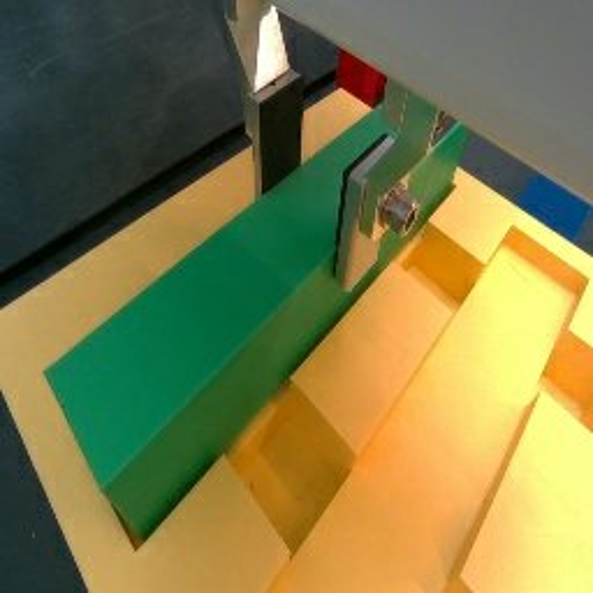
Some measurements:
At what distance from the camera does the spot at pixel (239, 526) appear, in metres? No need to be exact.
0.11 metres.
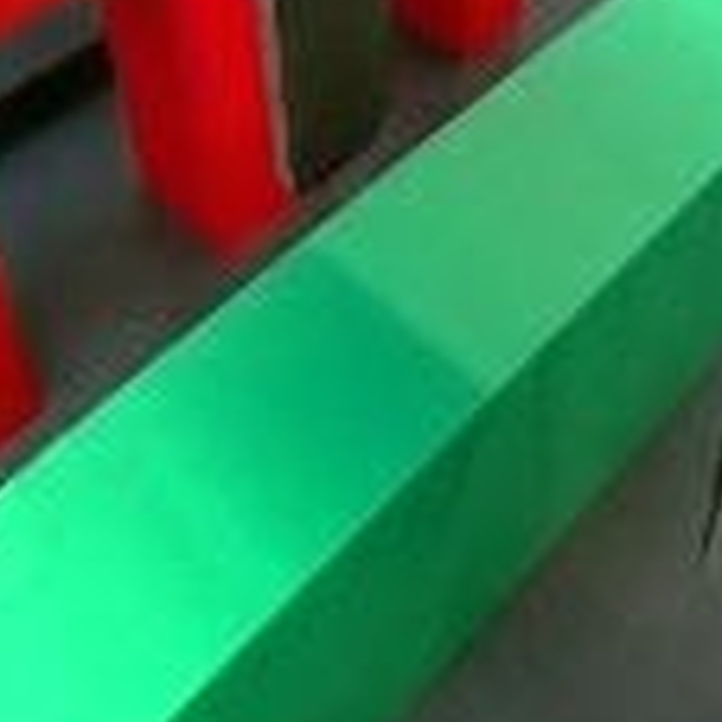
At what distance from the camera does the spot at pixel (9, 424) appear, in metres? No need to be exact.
0.18 metres.
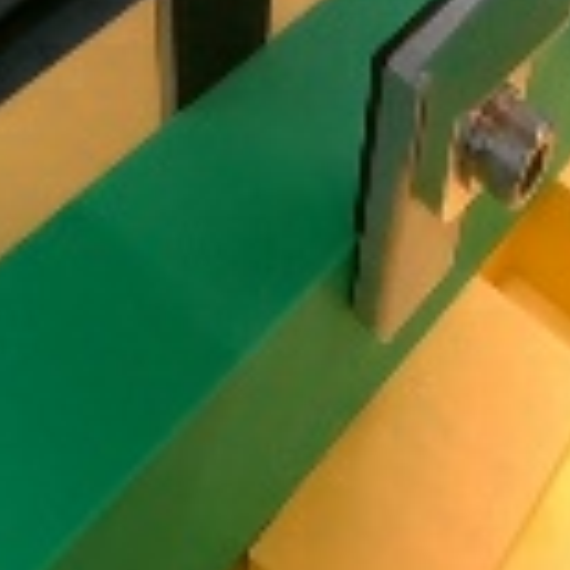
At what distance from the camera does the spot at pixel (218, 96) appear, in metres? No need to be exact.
0.15 metres.
